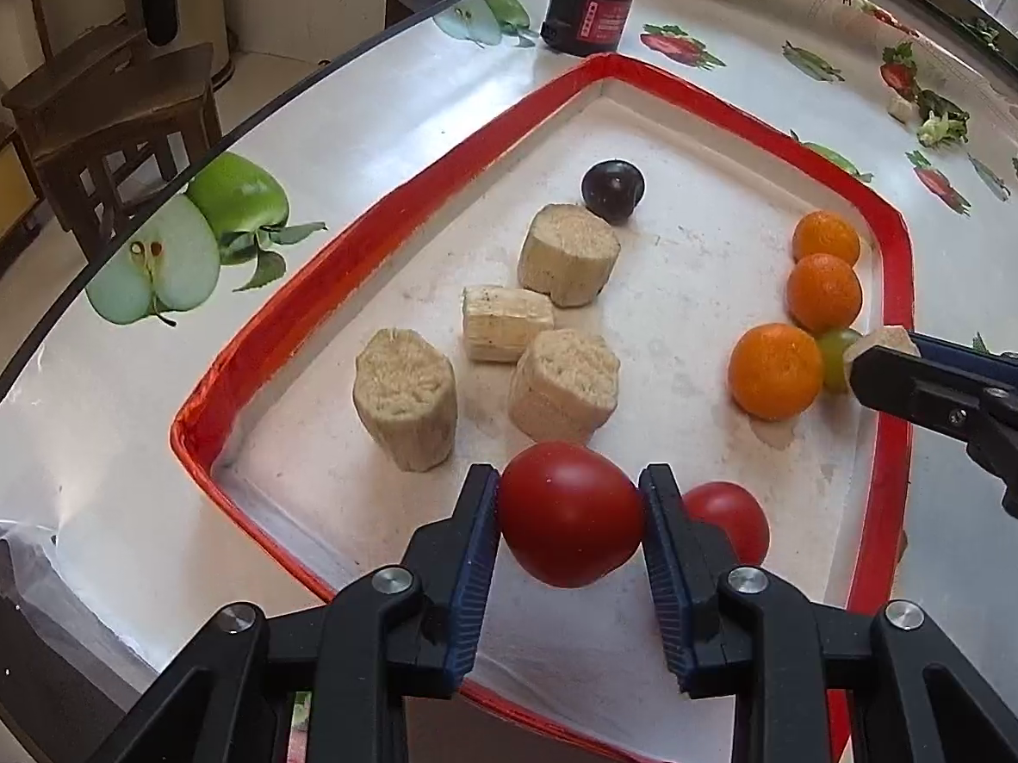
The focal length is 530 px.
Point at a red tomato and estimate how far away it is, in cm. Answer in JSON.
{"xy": [567, 506], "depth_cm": 10.4}
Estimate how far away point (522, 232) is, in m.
0.218
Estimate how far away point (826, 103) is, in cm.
41.0
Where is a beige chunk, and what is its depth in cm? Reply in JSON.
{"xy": [405, 381], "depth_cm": 12.9}
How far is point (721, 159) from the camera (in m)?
0.292
